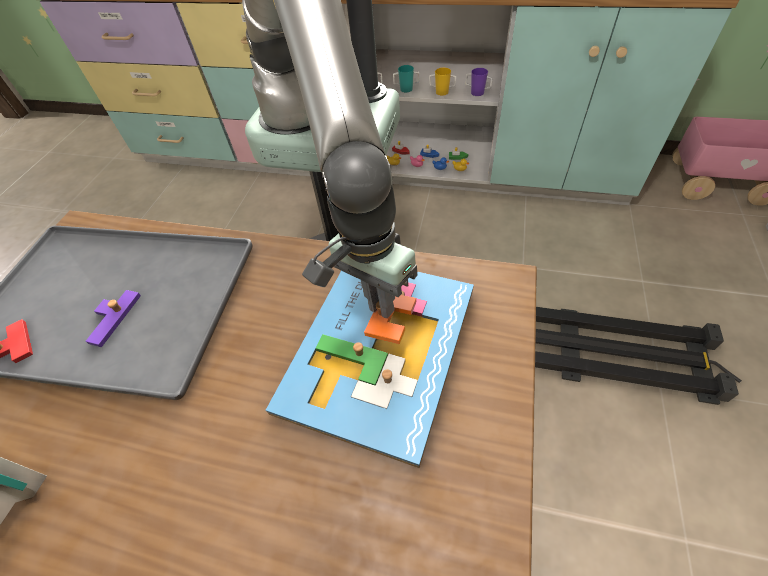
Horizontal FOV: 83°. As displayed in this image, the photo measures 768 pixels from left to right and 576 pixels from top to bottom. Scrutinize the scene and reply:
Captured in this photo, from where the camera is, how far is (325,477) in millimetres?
578

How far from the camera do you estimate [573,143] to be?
1721mm

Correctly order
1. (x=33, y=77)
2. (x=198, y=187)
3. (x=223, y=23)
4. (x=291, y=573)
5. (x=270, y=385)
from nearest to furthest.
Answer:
1. (x=291, y=573)
2. (x=270, y=385)
3. (x=223, y=23)
4. (x=198, y=187)
5. (x=33, y=77)

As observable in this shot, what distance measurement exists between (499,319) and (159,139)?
6.832ft

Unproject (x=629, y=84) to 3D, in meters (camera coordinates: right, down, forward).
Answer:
(0.852, -0.706, 1.506)

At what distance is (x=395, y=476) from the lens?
22.57 inches

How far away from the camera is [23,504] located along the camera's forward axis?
0.583 meters

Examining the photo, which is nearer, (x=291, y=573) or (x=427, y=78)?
(x=291, y=573)

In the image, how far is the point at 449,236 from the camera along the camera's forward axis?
1.911 metres

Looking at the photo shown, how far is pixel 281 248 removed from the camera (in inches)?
33.28

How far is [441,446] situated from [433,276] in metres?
0.284

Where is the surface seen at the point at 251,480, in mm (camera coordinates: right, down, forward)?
(-178, 258, 582)

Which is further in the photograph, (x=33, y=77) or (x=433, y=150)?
(x=33, y=77)

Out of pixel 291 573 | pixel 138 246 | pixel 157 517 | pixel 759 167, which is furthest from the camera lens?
pixel 759 167

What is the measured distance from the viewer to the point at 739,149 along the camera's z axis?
1.750m

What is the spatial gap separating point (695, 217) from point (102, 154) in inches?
120.72

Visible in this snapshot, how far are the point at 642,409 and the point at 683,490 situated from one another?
0.796ft

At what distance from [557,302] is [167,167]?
2.105 metres

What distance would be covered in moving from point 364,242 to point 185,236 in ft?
1.667

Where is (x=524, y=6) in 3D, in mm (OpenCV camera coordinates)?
(451, -905, 1395)

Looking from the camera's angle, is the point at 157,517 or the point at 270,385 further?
the point at 270,385

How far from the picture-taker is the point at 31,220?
2.174 metres

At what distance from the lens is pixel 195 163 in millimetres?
2347
